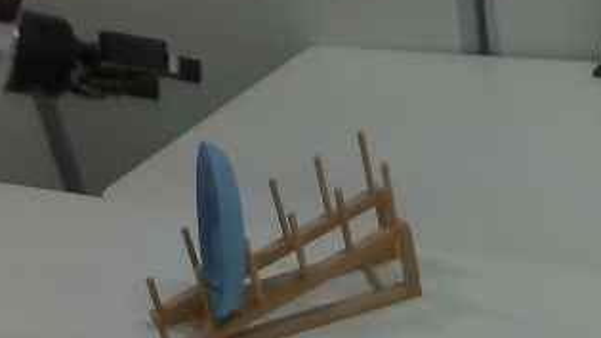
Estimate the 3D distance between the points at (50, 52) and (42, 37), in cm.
1.4
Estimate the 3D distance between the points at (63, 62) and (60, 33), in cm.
2.6
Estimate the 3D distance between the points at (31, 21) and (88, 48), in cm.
5.2
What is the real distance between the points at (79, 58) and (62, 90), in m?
0.034
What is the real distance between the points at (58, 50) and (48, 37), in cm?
1.4
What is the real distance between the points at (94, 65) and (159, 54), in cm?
5.9
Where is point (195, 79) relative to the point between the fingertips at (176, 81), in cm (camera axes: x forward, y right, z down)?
-4.2, 2.8, 0.6
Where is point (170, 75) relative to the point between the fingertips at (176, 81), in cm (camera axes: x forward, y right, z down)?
-5.7, 0.8, 0.6
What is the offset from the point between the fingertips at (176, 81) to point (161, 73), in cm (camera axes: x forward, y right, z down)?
-7.0, 0.3, 0.7
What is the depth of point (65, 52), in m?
1.027
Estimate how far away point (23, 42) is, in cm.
101.1
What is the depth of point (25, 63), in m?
1.009
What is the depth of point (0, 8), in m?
0.968
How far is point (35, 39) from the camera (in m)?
1.011
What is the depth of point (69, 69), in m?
1.032
